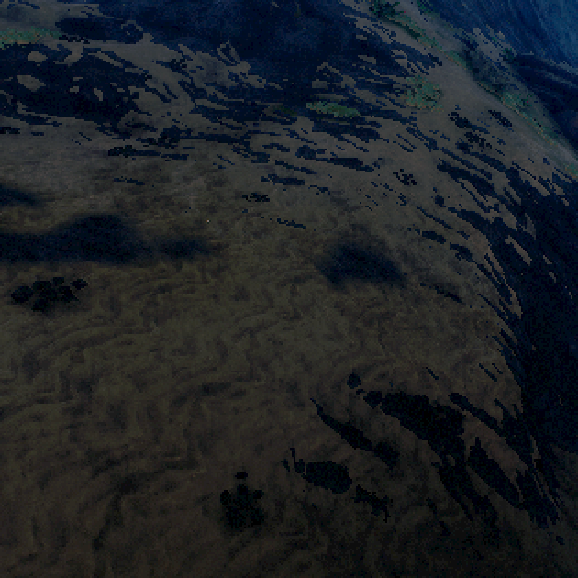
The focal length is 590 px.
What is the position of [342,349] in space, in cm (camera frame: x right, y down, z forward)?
(75, 82, 786)

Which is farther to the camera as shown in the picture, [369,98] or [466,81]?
[466,81]

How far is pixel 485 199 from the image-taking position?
13.3 m

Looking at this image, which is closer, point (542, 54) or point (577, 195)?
point (577, 195)

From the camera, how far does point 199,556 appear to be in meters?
5.18

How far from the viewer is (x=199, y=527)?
5381 mm

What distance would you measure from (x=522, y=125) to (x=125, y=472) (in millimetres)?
16872

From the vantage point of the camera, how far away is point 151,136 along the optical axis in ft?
44.8

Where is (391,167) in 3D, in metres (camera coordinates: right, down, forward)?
(2.35, -2.69, 13.06)

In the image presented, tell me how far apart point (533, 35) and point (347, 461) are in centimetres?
3148

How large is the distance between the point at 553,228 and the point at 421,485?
962cm

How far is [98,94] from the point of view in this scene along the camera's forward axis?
15.0 metres

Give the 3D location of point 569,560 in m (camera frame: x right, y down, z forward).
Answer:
(3.55, 3.44, 6.83)

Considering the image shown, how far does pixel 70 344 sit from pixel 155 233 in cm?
301

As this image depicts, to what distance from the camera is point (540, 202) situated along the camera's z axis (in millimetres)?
14362

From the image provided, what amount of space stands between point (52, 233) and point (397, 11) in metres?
18.2

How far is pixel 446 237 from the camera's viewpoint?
37.3ft

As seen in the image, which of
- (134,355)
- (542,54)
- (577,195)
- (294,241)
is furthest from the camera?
(542,54)

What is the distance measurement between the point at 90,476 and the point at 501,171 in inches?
492

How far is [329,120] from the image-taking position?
14740 mm

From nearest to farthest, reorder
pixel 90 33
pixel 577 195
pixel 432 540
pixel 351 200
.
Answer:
pixel 432 540
pixel 351 200
pixel 577 195
pixel 90 33

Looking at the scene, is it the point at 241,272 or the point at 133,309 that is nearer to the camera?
the point at 133,309

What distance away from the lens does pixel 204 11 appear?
63.8 ft
